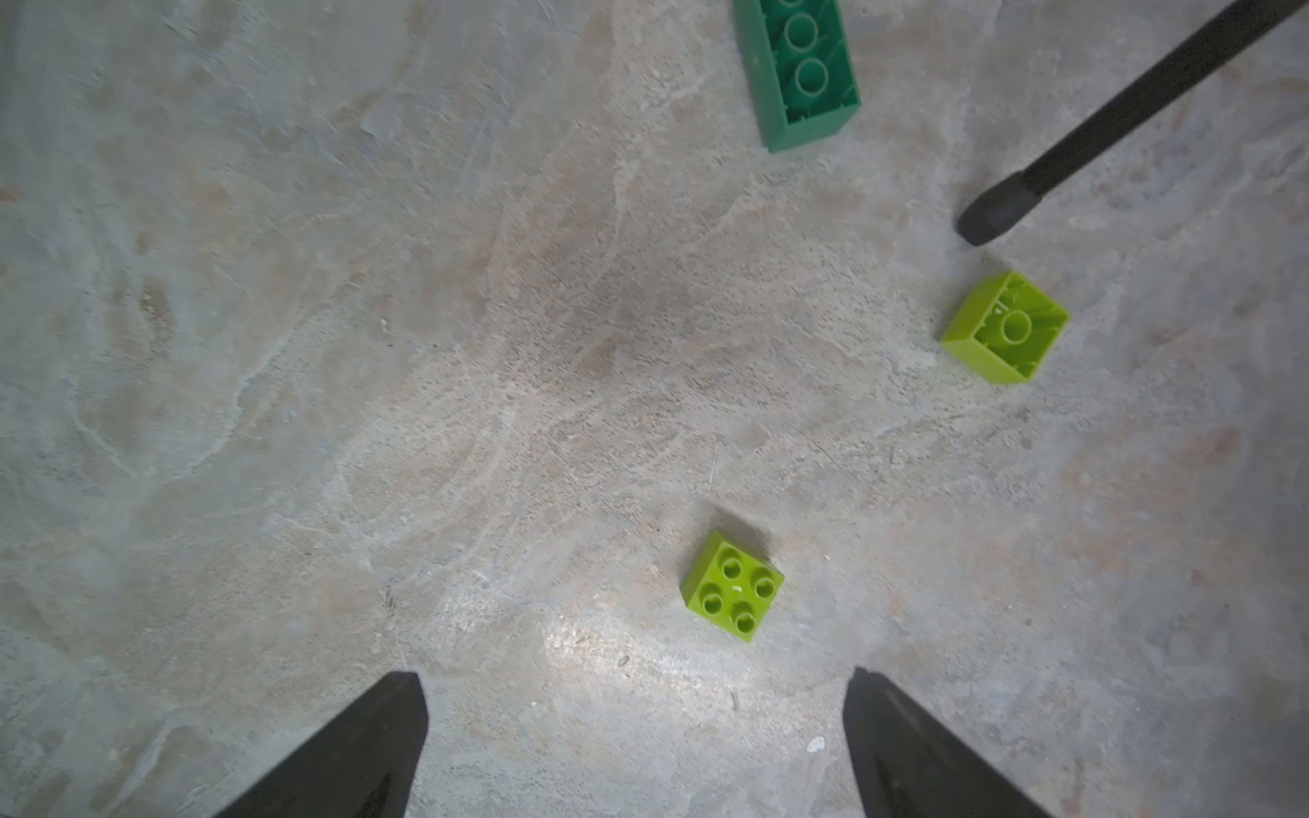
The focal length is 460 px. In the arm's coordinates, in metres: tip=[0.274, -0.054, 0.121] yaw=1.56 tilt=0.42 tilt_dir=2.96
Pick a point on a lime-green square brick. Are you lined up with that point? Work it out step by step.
Lime-green square brick: pixel (729, 589)
Where the gripper would land: (619, 539)
Offset right in the picture: about 0.044 m
Offset up in the picture: about -0.016 m
Picture right, in the arm's axes = (cos(yaw), sin(yaw)) = (cos(1.56), sin(1.56)) = (0.011, 1.000)
Picture up, in the arm's axes = (-sin(yaw), cos(yaw)) = (-1.000, 0.011)
Move = offset right * picture right + offset up * picture up = 0.044 * (0.011, 1.000) + (-0.016) * (-1.000, 0.011) = (0.016, 0.044) m
Goal = tip + move = (0.274, -0.054) + (0.016, 0.044) = (0.290, -0.010) m
Length of the move = sqrt(0.016^2 + 0.044^2) = 0.047 m
Lined up (within 0.02 m)? 0.047 >= 0.02, so no
